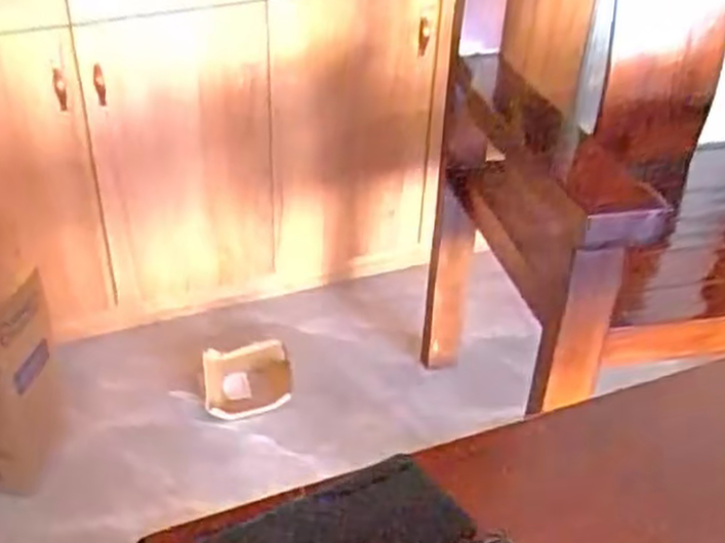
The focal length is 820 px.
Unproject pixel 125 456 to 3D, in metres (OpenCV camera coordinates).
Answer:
(-0.445, 0.348, 1.470)

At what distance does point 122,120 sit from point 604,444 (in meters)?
1.24

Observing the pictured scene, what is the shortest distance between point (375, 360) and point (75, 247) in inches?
26.33

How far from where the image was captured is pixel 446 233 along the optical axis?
1.64 meters

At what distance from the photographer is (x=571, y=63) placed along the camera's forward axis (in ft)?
7.13

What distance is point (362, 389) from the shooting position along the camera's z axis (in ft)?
5.53

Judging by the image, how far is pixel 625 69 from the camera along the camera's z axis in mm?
1574

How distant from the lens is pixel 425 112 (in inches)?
72.96

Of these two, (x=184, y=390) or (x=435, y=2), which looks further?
(x=435, y=2)

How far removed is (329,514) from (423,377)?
1227 millimetres

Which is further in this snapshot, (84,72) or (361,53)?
(361,53)

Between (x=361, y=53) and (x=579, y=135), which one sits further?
(x=361, y=53)

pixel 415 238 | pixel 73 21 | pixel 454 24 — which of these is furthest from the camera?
pixel 415 238

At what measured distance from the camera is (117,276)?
1682 mm

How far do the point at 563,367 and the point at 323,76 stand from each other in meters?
0.80

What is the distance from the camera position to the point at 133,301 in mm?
1720

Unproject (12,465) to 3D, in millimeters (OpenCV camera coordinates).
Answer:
(-607, 337, 1334)

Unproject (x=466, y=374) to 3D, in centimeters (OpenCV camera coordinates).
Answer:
(20.5, 21.1, 168.2)

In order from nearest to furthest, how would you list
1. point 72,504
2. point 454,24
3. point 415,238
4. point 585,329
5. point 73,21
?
point 585,329, point 72,504, point 73,21, point 454,24, point 415,238

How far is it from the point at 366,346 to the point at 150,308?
0.48 meters

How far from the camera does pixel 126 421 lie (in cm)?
153.9

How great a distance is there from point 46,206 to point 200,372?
0.46m

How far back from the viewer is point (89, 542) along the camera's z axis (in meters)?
1.26
